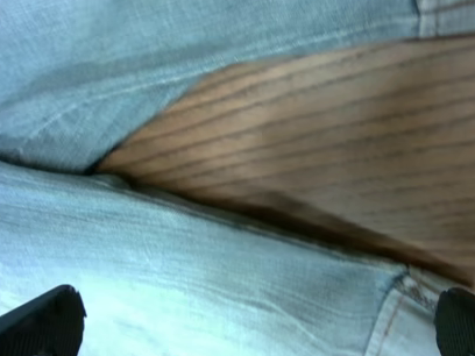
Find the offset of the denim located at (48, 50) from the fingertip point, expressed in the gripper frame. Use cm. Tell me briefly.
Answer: The fingertips need to go 12.1 cm to the left, 4.4 cm up and 15.0 cm forward.
